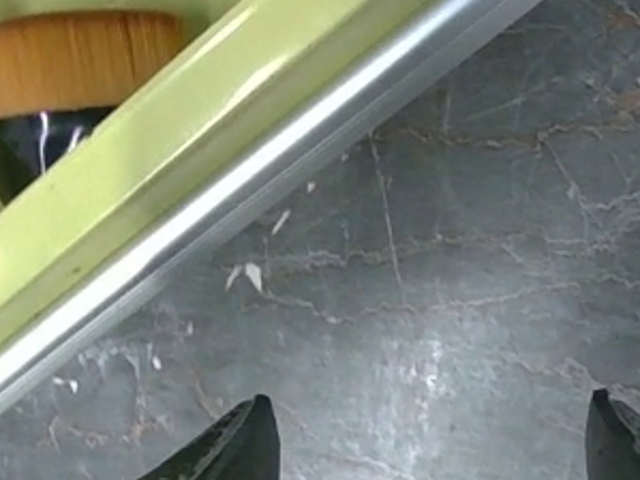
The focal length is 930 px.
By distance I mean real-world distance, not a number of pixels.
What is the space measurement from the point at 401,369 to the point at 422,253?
0.104 ft

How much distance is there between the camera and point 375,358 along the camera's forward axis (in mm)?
251

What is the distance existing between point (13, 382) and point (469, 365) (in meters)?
0.128

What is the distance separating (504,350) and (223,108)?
14.1 cm

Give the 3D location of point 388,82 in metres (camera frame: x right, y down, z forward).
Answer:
(0.009, -0.019, 0.115)

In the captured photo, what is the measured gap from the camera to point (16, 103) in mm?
171

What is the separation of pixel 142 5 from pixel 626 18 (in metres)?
0.113

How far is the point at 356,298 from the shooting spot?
253mm

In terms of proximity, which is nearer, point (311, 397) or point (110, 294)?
point (110, 294)

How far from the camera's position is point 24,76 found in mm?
169

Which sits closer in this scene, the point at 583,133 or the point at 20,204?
the point at 20,204

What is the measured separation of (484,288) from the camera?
237 millimetres

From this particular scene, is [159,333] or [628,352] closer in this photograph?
[628,352]

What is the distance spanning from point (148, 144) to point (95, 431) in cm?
19.1

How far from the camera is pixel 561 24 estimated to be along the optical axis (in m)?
0.227

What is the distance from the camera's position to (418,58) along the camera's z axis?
4.48 inches

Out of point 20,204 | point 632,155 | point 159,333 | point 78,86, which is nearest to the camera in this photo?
point 20,204

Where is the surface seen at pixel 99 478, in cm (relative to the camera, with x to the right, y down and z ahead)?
(-6.7, 7.4, 29.1)

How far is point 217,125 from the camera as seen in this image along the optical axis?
0.379ft

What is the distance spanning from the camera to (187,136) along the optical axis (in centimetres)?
11.7

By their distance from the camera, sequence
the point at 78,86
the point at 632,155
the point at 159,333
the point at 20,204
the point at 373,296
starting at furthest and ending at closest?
the point at 159,333, the point at 373,296, the point at 632,155, the point at 78,86, the point at 20,204

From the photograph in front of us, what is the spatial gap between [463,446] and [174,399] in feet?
0.292

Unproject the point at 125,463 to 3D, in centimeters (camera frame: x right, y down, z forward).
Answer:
(-5.8, 6.9, 28.6)
